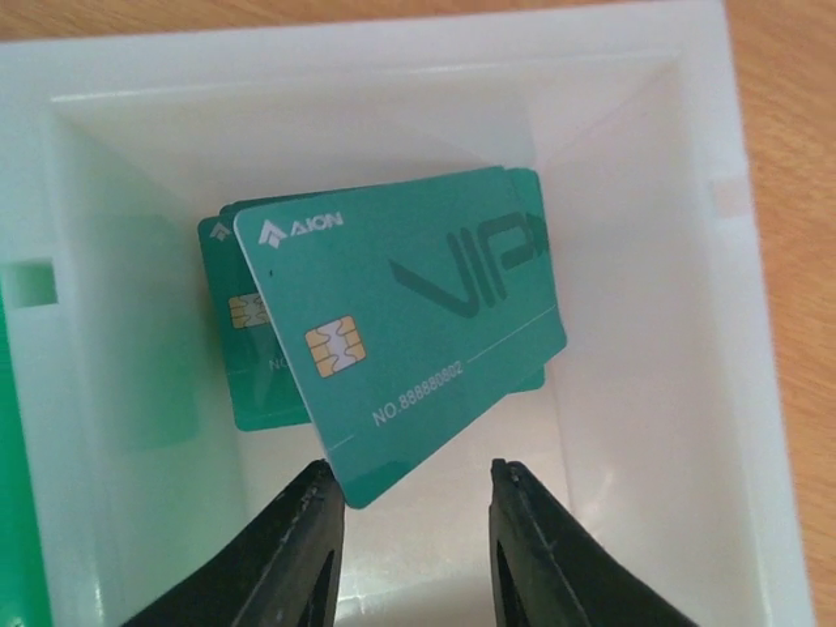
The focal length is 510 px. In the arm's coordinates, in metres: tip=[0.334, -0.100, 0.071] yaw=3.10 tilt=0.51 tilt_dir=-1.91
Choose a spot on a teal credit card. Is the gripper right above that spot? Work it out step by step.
Teal credit card: at (408, 293)
Where the gripper would land: (417, 490)
Offset right in the image ≈ -0.001 m
Offset up in the image ≈ 0.037 m
Image right, in the arm's axes = (cos(yaw), sin(yaw)) = (cos(3.10), sin(3.10)) = (-0.999, 0.042)
Image up, in the arm's axes = (-sin(yaw), cos(yaw)) = (-0.042, -0.999)
Move = offset right * image right + offset up * image up = -0.001 * (-0.999, 0.042) + 0.037 * (-0.042, -0.999) = (-0.001, -0.037) m
New position = tip + move = (0.334, -0.100) + (-0.001, -0.037) = (0.333, -0.137) m
Distance to move = sqrt((-0.001)^2 + (-0.037)^2) = 0.037 m
Lined up (within 0.02 m)? 0.037 >= 0.02, so no
